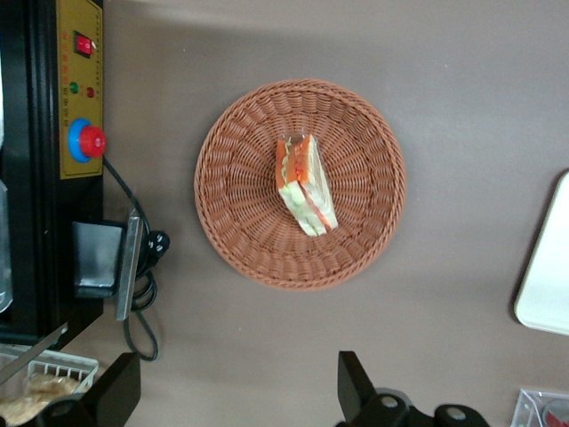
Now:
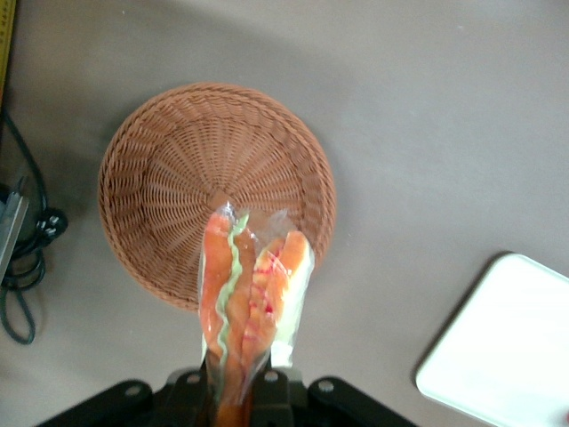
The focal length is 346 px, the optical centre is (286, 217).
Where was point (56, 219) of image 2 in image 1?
[160, 238]
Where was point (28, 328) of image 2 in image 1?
[151, 345]
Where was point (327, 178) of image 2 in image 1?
[390, 137]
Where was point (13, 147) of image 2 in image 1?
[114, 185]
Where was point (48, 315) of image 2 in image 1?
[165, 329]
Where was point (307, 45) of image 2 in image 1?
[341, 34]
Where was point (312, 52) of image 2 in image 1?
[346, 37]
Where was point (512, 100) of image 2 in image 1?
[536, 29]
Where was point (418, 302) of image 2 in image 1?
[497, 236]
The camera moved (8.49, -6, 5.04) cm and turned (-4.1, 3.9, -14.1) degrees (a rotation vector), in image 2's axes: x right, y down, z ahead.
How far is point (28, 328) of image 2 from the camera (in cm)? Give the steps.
In image 1: (151, 345)
Lens distortion: small
With the camera's turn undone = (151, 345) rotated by (4.1, -3.9, 14.1) degrees = (102, 282)
Disparity in x = 102 − 28 = 74 px
Pixels from centre = 102 − 286 = -184 px
Depth = (focal length × move right − pixels from centre × move ahead) / disparity = (346 × 8.49 − (-184) × 5.04) / 74 = (2937.54 − (-927.36)) / 74 = 3864.9 / 74 = 52.2 cm
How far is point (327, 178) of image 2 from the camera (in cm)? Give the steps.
In image 1: (390, 137)
Lens distortion: small
With the camera's turn undone = (390, 137) rotated by (4.1, -3.9, 14.1) degrees = (386, 138)
Disparity in x = 386 − 327 = 59 px
Pixels from centre = 386 − 286 = 100 px
Depth = (focal length × move right − pixels from centre × move ahead) / disparity = (346 × 8.49 − 100 × 5.04) / 59 = (2937.54 − 504) / 59 = 2433.54 / 59 = 41.2 cm
